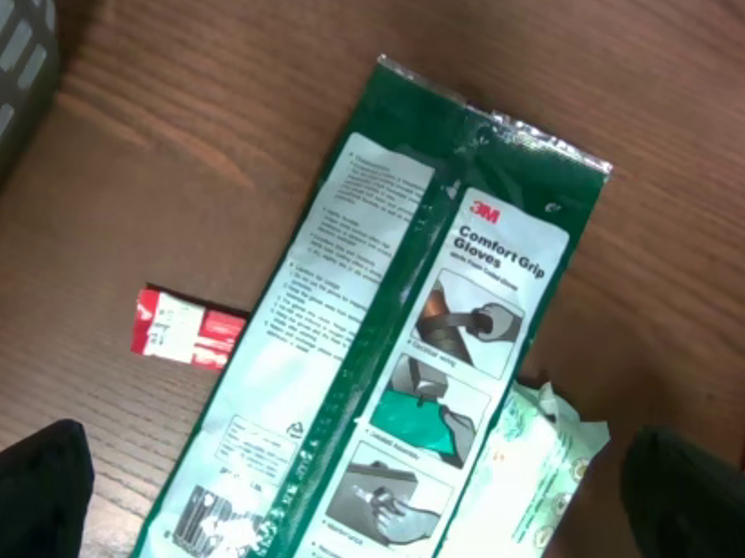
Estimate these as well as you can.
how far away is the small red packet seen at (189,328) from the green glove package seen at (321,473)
9.9 cm.

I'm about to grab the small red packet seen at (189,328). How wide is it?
3.2 cm.

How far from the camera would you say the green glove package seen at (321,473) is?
28.4 cm.

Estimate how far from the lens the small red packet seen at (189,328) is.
30.4 cm.

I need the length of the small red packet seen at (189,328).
5.3 cm.

